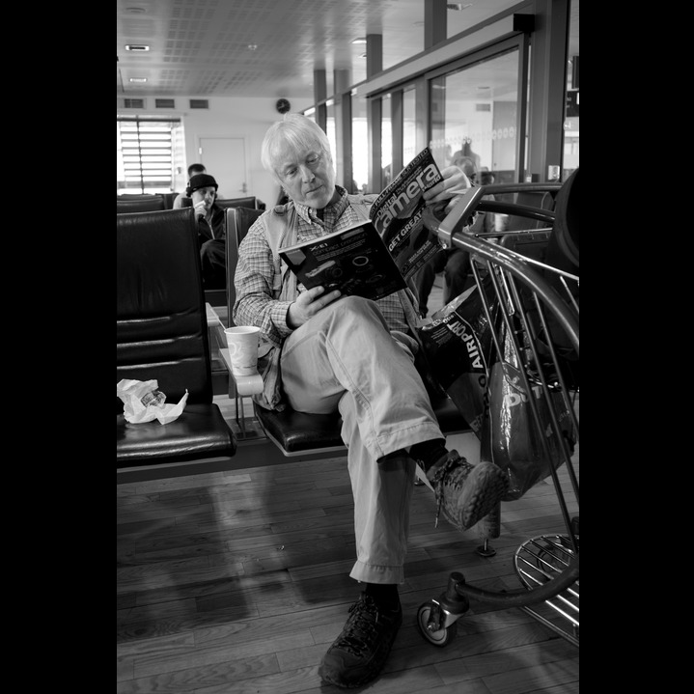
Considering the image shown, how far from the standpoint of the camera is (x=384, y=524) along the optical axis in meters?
1.49

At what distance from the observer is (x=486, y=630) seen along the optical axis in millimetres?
1588

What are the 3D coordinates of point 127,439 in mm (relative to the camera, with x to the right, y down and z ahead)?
(-531, 224, 1676)

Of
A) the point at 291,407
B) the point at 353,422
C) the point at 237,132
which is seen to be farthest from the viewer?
the point at 237,132

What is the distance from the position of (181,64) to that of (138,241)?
10.5m

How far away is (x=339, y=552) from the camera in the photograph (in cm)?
196

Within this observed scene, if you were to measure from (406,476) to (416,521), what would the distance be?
0.66 meters

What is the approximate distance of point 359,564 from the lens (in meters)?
1.50

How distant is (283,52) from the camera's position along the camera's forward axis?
413 inches

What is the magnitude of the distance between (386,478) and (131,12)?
324 inches

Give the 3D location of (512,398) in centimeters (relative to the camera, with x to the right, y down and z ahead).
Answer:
(34, 11, 142)

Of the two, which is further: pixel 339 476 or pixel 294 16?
pixel 294 16

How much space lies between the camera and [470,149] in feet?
24.0

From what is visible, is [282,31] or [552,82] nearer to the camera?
[552,82]

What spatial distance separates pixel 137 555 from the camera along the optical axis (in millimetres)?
1967

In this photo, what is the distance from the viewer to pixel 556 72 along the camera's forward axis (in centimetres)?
512

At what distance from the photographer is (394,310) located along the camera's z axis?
2.01 metres

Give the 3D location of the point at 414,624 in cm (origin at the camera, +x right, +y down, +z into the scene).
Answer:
(16, 65, 161)

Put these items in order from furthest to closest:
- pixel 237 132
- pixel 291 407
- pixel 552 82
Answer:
pixel 237 132, pixel 552 82, pixel 291 407

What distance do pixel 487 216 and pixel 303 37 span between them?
5768mm

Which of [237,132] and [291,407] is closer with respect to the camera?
[291,407]

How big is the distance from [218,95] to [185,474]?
48.5 feet

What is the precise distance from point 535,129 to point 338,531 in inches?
168
